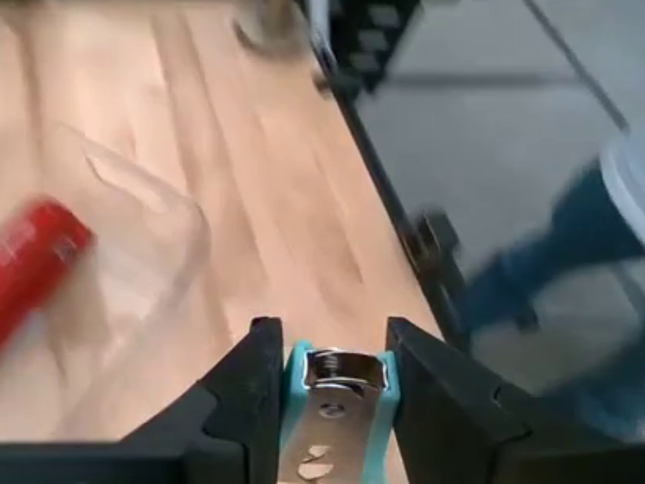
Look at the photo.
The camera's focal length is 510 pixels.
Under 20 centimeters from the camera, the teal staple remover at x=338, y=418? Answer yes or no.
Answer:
Yes
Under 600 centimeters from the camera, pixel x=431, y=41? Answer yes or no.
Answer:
Yes
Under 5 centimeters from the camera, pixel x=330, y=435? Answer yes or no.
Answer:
No
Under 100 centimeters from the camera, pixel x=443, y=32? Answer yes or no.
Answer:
No
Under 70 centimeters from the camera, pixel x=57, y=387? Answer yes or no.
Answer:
Yes
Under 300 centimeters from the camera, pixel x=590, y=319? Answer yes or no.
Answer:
Yes
